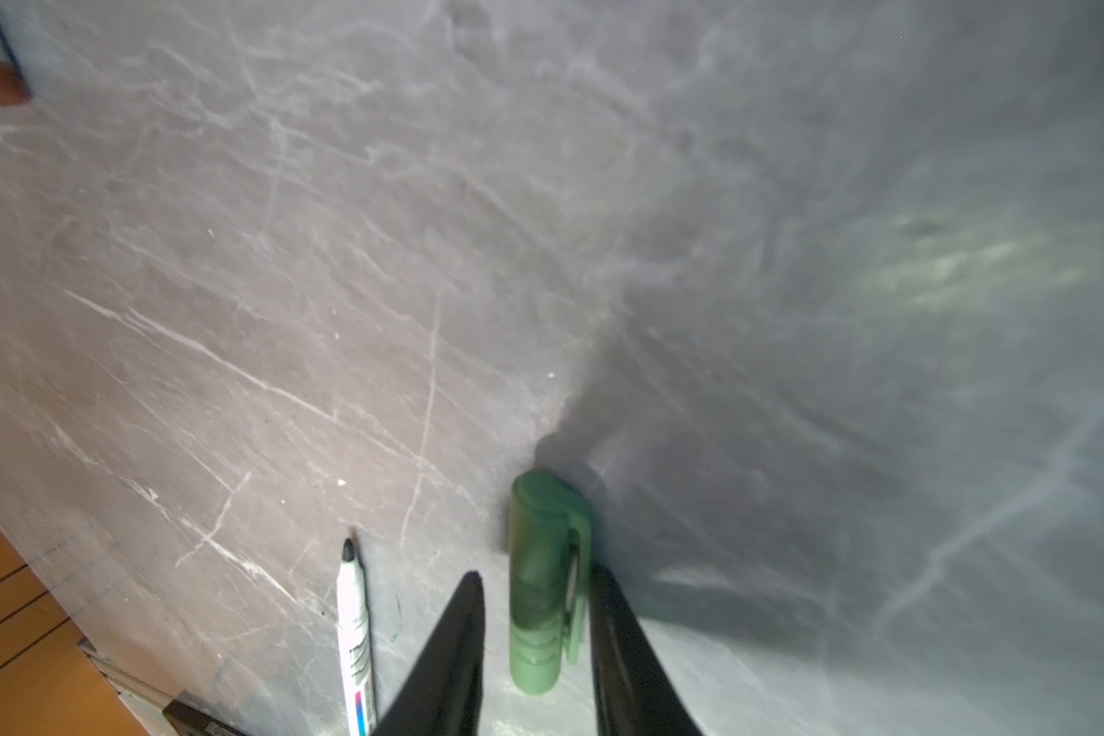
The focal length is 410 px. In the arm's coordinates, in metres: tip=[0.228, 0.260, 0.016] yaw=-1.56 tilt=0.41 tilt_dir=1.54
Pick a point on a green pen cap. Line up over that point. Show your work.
Green pen cap: pixel (541, 574)
Spot straight below the gripper: (539, 594)
Gap right in the picture: about 0.002 m
Gap up in the picture: about 0.009 m
Picture right, in the arm's axes = (cos(yaw), sin(yaw)) = (cos(-1.56), sin(-1.56)) = (0.011, -1.000)
Picture up, in the arm's axes = (-sin(yaw), cos(yaw)) = (1.000, 0.011)
Move = gap right * picture right + gap up * picture up = 0.002 * (0.011, -1.000) + 0.009 * (1.000, 0.011) = (0.009, -0.002) m
New position = tip + move = (0.228, 0.260) + (0.009, -0.002) = (0.237, 0.258) m
Length of the move = sqrt(0.009^2 + (-0.002)^2) = 0.009 m
Already lined up (within 0.02 m)? 0.009 < 0.02, so yes
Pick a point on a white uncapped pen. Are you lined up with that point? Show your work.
White uncapped pen: pixel (355, 636)
Spot straight below the gripper: (539, 594)
Gap right in the picture: about -0.069 m
Gap up in the picture: about -0.057 m
Picture right, in the arm's axes = (cos(yaw), sin(yaw)) = (cos(-1.56), sin(-1.56)) = (0.011, -1.000)
Picture up, in the arm's axes = (-sin(yaw), cos(yaw)) = (1.000, 0.011)
Move = gap right * picture right + gap up * picture up = -0.069 * (0.011, -1.000) + (-0.057) * (1.000, 0.011) = (-0.058, 0.068) m
New position = tip + move = (0.228, 0.260) + (-0.058, 0.068) = (0.170, 0.328) m
Length of the move = sqrt((-0.058)^2 + 0.068^2) = 0.089 m
Lined up (within 0.02 m)? 0.089 >= 0.02, so no
